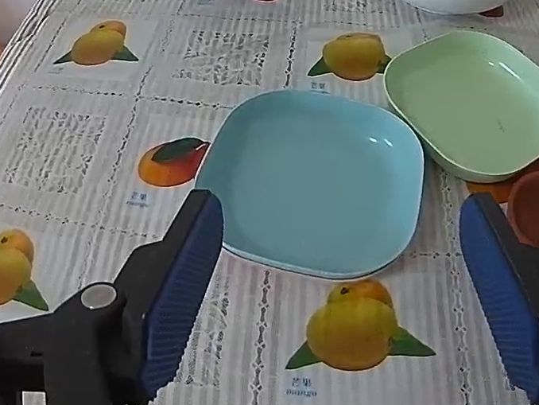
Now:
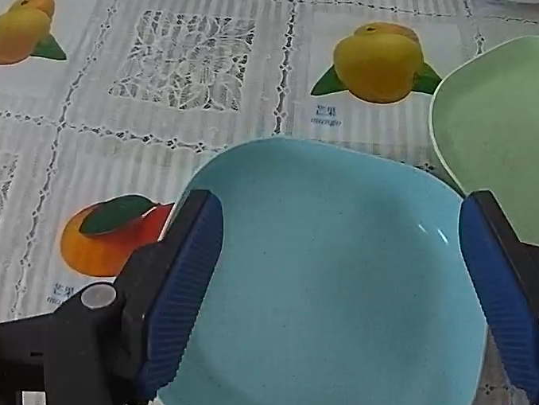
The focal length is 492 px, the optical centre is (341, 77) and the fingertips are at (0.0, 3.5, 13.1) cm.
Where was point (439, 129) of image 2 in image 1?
[393, 90]
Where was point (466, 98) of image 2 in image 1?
[415, 73]
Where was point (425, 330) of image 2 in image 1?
[383, 204]
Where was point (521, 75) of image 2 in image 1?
[456, 57]
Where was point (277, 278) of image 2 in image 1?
[284, 175]
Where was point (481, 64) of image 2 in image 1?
[424, 49]
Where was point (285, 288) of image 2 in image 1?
[289, 181]
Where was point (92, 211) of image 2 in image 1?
[161, 147]
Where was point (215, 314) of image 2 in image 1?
[244, 199]
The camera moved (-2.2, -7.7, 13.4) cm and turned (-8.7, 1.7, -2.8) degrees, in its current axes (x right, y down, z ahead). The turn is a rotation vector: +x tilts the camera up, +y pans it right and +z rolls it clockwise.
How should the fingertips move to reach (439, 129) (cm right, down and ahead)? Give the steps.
Match in image 1: (393, 90)
Lens distortion: small
Corrected for the turn = (393, 90) rotated by (8.7, -1.7, 2.8) degrees = (380, 17)
Disparity in y = 17 - 129 = -112 px
Pixels from centre = 17 - 77 = -60 px
Depth = (focal length * move down - pixels from centre * move ahead) / disparity = (492 * (-7.7) - (-60) * 13.4) / (-112) = (-3788.4 - (-804)) / (-112) = -2984.4 / (-112) = 26.6 cm
Right of the camera = (x - centre x) * depth / focal length = (439 - 341) * 26.6 / 492 = 5.3 cm
Down from the camera = (y - centre y) * depth / focal length = (129 - 77) * 26.6 / 492 = 2.8 cm
Offset = (right, down, depth) - fingertips = (5.3, 2.8, 26.6) - (0.0, 3.5, 13.1) = (5.3, -0.7, 13.5) cm
Between the fingers? no
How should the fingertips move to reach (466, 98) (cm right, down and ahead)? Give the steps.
Match in image 1: (415, 73)
Lens distortion: small
Corrected for the turn = (415, 73) rotated by (8.7, -1.7, 2.8) degrees = (403, 1)
Disparity in y = 1 - 98 = -97 px
Pixels from centre = 1 - 77 = -76 px
Depth = (focal length * move down - pixels from centre * move ahead) / disparity = (492 * (-7.7) - (-76) * 13.4) / (-97) = (-3788.4 - (-1018.4)) / (-97) = -2770 / (-97) = 28.6 cm
Right of the camera = (x - centre x) * depth / focal length = (466 - 341) * 28.6 / 492 = 7.3 cm
Down from the camera = (y - centre y) * depth / focal length = (98 - 77) * 28.6 / 492 = 1.2 cm
Offset = (right, down, depth) - fingertips = (7.3, 1.2, 28.6) - (0.0, 3.5, 13.1) = (7.3, -2.3, 15.5) cm
Between the fingers? no
